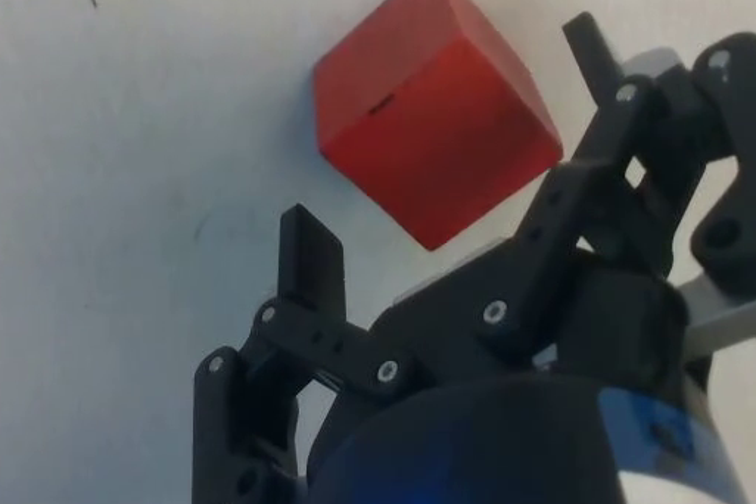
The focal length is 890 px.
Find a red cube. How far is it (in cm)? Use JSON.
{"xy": [436, 103], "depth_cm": 22.9}
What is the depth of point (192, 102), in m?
0.283
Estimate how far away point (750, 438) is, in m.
0.400
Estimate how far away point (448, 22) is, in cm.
22.5
